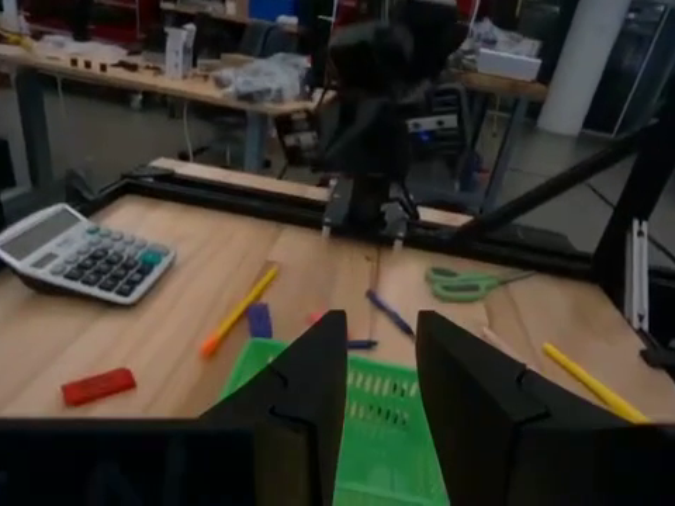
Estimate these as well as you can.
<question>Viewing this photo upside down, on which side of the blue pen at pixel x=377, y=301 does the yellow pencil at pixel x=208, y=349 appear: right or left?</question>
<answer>right</answer>
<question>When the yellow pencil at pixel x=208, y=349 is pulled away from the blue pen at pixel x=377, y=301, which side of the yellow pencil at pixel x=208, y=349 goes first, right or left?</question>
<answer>left</answer>
